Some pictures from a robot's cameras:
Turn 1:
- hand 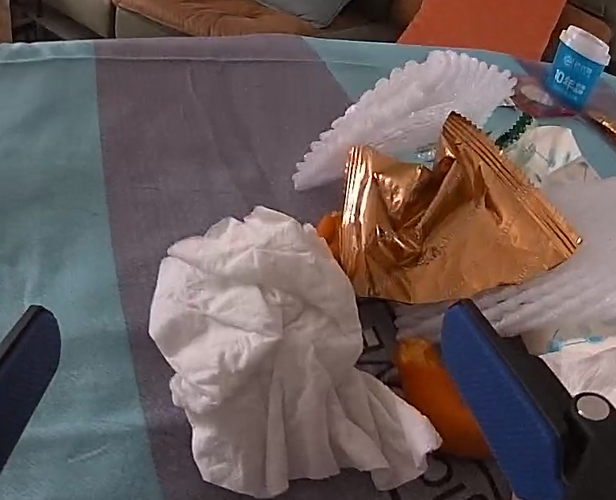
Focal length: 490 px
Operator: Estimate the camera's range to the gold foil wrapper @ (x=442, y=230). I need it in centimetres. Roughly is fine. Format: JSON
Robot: {"result_cm": 22}
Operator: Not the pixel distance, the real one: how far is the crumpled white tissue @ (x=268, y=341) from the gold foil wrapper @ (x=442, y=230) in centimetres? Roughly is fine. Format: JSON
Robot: {"result_cm": 11}
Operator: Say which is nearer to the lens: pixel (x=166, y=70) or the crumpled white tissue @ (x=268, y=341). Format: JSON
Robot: {"result": "crumpled white tissue @ (x=268, y=341)"}
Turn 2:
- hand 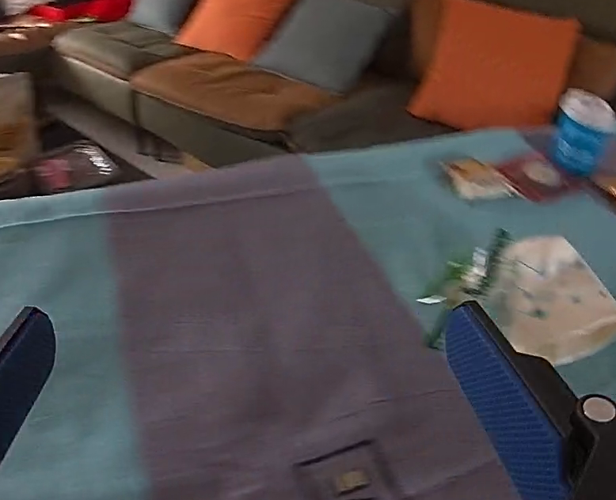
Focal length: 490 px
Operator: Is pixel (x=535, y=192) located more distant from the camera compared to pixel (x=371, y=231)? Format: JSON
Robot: {"result": true}
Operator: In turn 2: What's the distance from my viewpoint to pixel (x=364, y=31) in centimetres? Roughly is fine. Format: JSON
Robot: {"result_cm": 155}
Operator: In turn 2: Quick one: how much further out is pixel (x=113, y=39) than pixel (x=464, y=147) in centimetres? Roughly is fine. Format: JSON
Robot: {"result_cm": 133}
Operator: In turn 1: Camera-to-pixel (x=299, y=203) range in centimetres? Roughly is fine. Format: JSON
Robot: {"result_cm": 24}
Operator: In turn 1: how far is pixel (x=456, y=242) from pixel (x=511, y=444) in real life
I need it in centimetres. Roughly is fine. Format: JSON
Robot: {"result_cm": 14}
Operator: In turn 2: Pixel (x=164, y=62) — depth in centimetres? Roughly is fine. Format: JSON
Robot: {"result_cm": 172}
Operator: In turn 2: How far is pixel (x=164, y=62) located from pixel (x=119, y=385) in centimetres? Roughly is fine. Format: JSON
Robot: {"result_cm": 172}
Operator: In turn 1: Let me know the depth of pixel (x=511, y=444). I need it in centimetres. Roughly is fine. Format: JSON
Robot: {"result_cm": 8}
